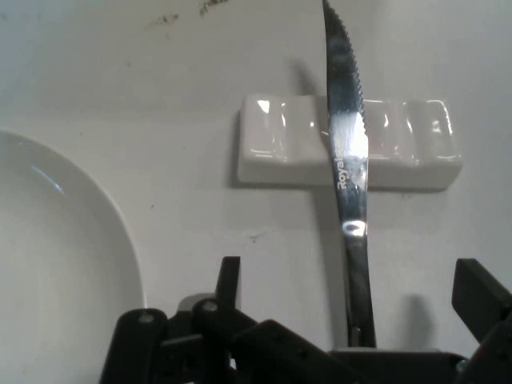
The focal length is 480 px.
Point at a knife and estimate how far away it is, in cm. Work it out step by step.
Position in the image: (347, 132)
Edge pixels: (334, 174), (367, 171)
Span in pixels = √((367 - 334)² + (174 - 171)²) = 33 px
Physical span ≈ 1.5 cm
Distance from the camera = focal length × physical span / span in pixels = 480 × 1.5 / 33 = 21.8 cm
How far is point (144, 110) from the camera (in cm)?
25.6
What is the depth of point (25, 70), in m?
0.264
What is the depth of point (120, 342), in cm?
11.0
